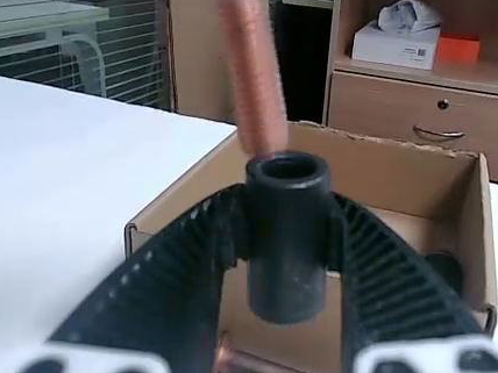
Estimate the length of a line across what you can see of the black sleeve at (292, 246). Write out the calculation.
Real size ≈ 4.1 cm
Edges: (292, 151), (292, 324)
Size in pixels = 324 − 151 = 173 px
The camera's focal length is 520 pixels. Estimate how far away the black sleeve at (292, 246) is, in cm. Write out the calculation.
Distance = focal length × real size / size in pixels = 520 × 4.1 / 173 = 12.3 cm
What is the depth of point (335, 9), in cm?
97.5
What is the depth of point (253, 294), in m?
0.128
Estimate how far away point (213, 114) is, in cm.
106.8
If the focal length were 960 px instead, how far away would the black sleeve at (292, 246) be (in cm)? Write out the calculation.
Distance = focal length × real size / size in pixels = 960 × 4.1 / 173 = 22.8 cm
